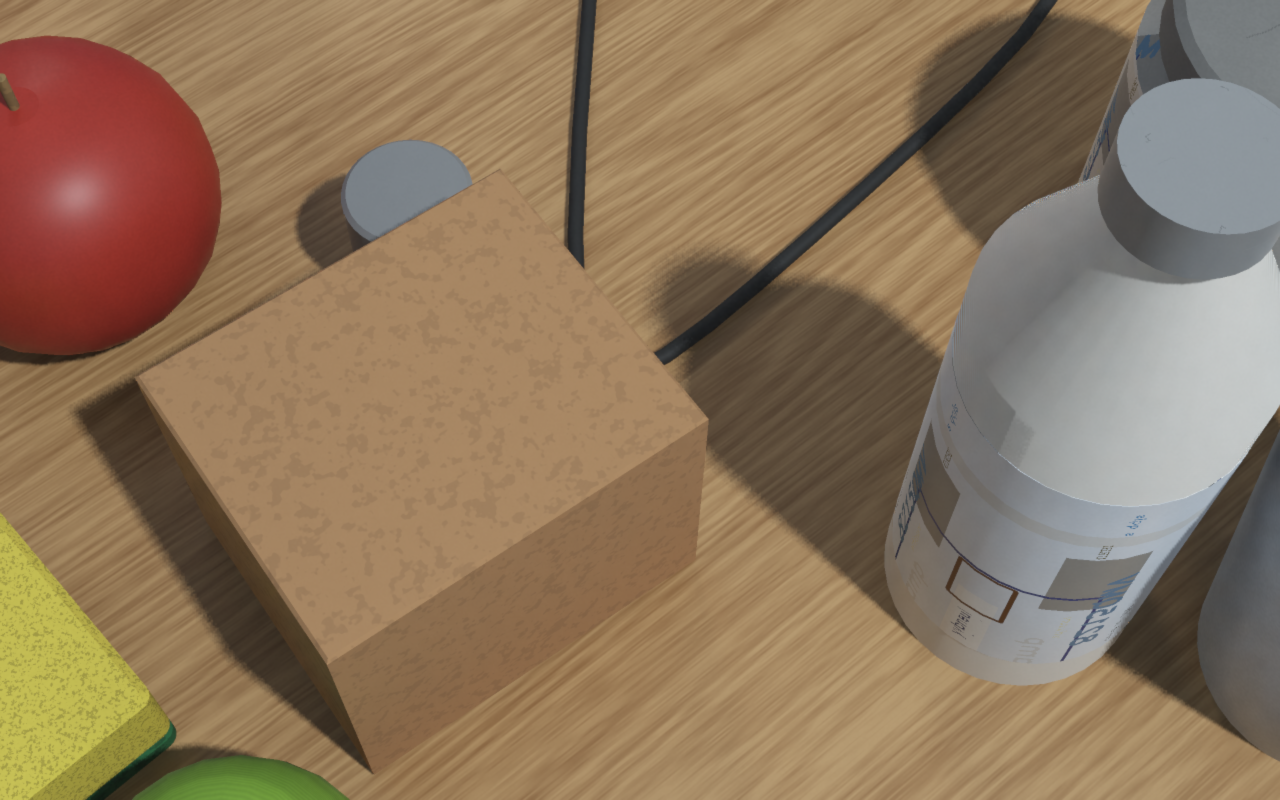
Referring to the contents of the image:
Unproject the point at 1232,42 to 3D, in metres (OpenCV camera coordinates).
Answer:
(0.124, -0.075, 0.370)

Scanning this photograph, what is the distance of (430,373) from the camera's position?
0.363 meters

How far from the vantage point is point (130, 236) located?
40.3 centimetres

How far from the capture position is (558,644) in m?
0.409

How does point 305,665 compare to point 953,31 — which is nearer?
point 305,665

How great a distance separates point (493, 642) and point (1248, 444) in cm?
16.0

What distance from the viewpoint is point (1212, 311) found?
0.956 feet

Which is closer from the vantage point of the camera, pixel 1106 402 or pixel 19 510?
pixel 1106 402

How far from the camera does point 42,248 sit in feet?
1.297

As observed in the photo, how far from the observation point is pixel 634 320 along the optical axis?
456 millimetres

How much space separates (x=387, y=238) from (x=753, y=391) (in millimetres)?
111

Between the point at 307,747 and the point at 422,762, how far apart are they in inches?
1.04

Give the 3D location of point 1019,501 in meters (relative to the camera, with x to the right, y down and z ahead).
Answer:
(0.072, 0.019, 0.335)

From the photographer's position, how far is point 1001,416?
31.9 centimetres

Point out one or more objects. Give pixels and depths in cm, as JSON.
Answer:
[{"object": "bottle", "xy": [1096, 391], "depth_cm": 30.3}]

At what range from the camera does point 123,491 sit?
0.432 metres

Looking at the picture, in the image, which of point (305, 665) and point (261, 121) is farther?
point (261, 121)

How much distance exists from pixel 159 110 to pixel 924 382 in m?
0.197
